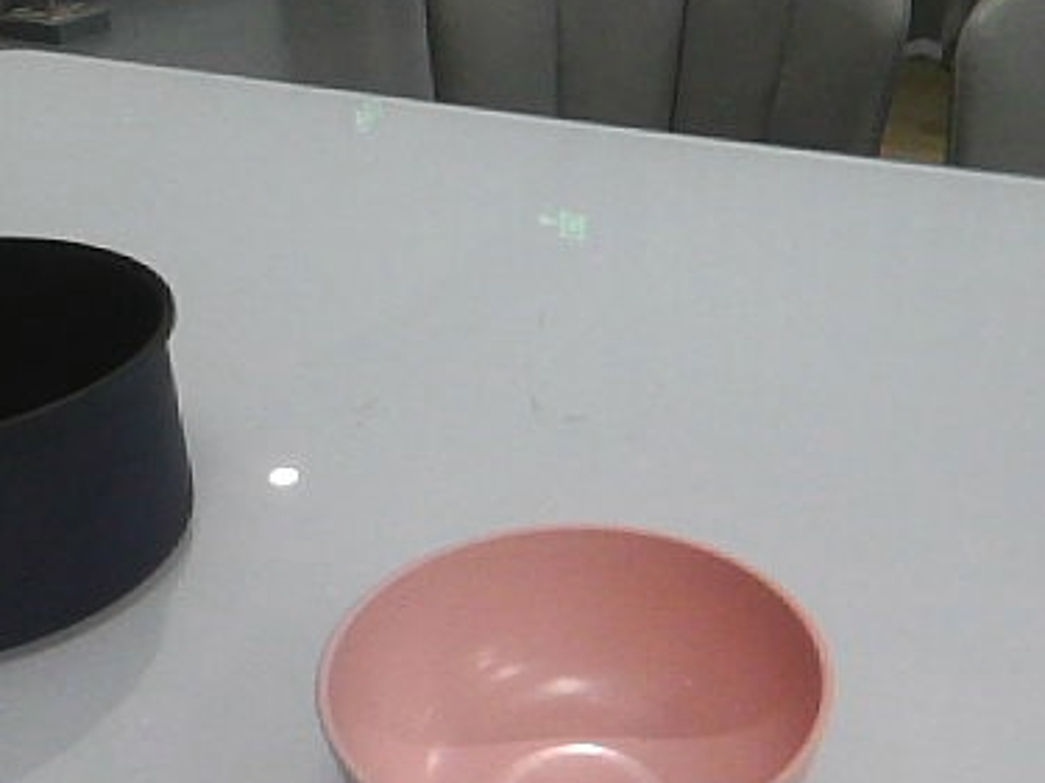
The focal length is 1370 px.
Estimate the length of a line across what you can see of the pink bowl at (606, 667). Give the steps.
Actual size ≈ 13.3 cm
Opposite edges: (318, 703), (828, 690)
Apparent size = √((828 − 318)² + (703 − 690)²) = 510 px
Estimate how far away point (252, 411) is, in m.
0.60
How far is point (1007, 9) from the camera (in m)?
1.14
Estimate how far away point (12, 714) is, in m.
0.43
